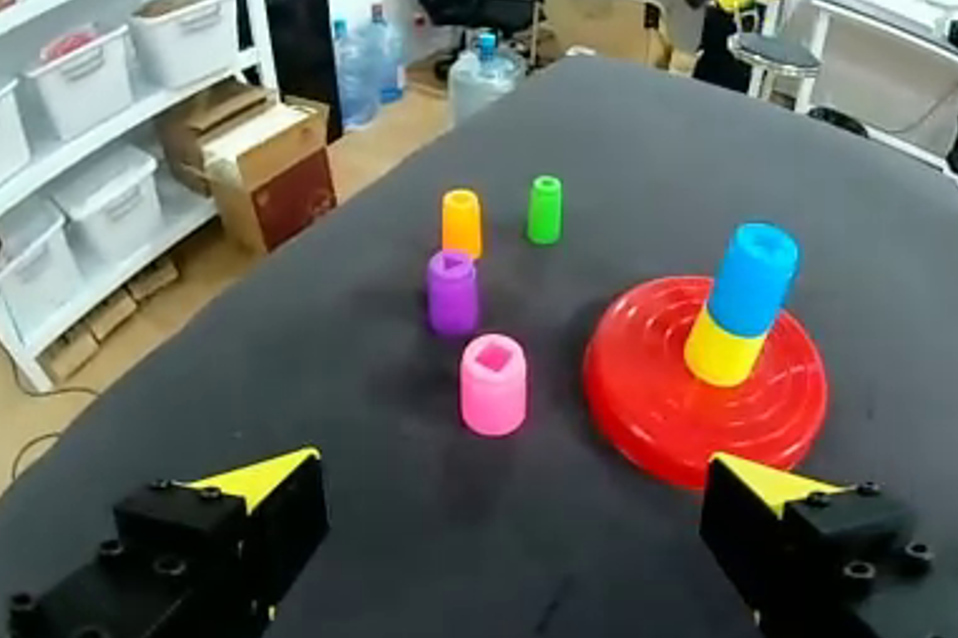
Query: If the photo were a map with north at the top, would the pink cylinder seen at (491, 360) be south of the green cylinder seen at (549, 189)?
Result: Yes
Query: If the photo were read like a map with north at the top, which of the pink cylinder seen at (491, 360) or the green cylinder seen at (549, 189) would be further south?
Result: The pink cylinder
